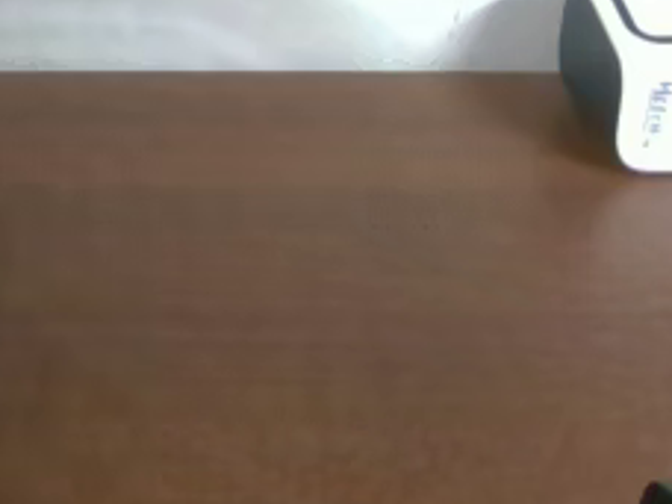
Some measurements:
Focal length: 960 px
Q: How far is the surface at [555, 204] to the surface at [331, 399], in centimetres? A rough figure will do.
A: Just about 19 cm.
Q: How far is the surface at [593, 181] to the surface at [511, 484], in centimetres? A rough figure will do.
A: Just about 23 cm.
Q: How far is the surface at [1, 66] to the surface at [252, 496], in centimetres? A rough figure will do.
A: Just about 40 cm.
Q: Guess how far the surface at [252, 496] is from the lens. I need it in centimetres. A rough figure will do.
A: The camera is 32 cm from the surface at [252, 496].
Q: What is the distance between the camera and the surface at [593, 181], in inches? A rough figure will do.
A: Looks like 21 in.
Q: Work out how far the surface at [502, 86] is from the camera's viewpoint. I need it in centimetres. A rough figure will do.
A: I'd estimate 62 cm.
